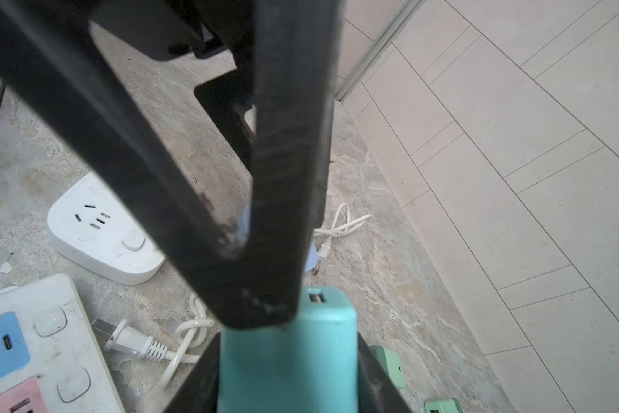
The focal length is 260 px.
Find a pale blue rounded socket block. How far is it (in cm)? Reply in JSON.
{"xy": [287, 367], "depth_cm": 7.0}
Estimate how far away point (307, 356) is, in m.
0.071
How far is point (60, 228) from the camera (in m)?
0.206
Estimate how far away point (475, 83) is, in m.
0.570
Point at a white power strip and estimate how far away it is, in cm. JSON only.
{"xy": [15, 356], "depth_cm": 15.8}
